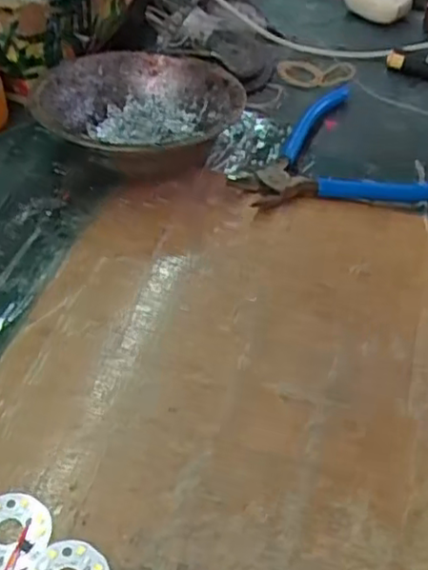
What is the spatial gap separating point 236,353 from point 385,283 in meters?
0.10

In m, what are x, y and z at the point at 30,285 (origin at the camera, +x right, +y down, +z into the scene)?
(-0.095, 0.001, 0.342)

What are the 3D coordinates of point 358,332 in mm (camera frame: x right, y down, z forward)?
(72, 24, 329)

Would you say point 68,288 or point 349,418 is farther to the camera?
point 68,288

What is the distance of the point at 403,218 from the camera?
395 mm

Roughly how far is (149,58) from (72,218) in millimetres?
135

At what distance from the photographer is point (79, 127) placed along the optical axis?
16.93 inches

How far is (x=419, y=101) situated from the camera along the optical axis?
0.48 meters

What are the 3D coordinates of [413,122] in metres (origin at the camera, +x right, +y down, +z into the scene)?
(0.137, -0.112, 0.463)

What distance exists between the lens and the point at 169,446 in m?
0.28

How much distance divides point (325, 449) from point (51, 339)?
0.451ft

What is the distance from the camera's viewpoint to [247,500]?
0.26 meters

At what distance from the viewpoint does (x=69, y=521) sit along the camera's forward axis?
0.822 ft

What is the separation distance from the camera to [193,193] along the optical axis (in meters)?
0.40

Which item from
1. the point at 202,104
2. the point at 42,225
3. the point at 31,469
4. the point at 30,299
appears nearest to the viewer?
the point at 31,469

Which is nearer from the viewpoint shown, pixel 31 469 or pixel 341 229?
pixel 31 469

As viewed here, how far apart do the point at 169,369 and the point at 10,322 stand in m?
0.09

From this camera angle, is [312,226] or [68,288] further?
[312,226]

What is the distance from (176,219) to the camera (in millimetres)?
380

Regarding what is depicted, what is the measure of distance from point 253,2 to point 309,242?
279mm

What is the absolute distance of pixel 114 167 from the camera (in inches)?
15.00

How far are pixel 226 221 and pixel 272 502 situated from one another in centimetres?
17.3

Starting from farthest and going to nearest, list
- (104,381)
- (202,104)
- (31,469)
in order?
(202,104)
(104,381)
(31,469)
